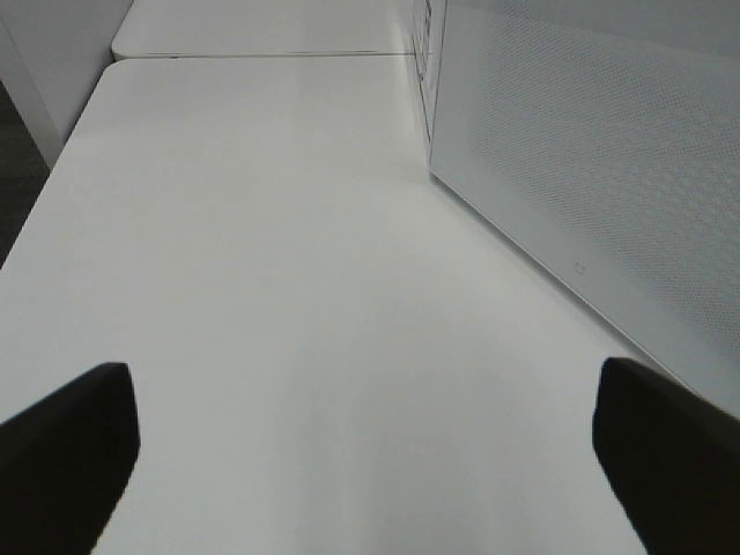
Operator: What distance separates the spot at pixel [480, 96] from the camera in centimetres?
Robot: 44.2 centimetres
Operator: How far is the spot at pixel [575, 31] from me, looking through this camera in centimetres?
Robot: 33.9 centimetres
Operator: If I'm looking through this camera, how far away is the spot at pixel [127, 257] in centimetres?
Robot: 48.5 centimetres
